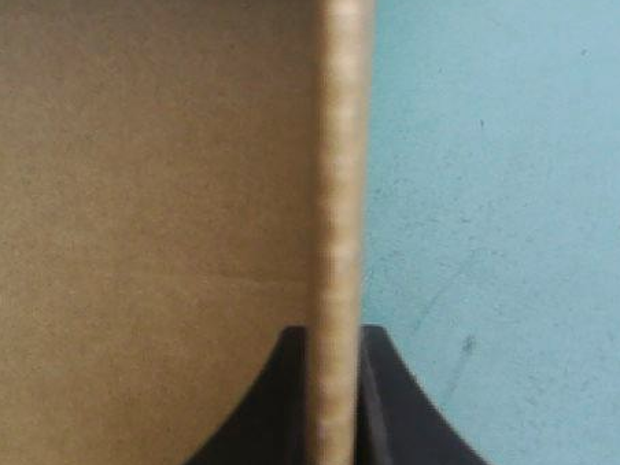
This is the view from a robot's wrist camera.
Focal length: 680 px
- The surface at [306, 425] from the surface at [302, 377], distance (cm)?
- 1.2 centimetres.
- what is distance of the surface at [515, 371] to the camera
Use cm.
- 39.8 centimetres.
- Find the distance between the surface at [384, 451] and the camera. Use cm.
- 8.1 centimetres.
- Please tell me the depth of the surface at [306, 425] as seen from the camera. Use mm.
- 88 millimetres.
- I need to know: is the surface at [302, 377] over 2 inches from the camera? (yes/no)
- Yes.
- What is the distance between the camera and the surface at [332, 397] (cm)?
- 9.1 centimetres.
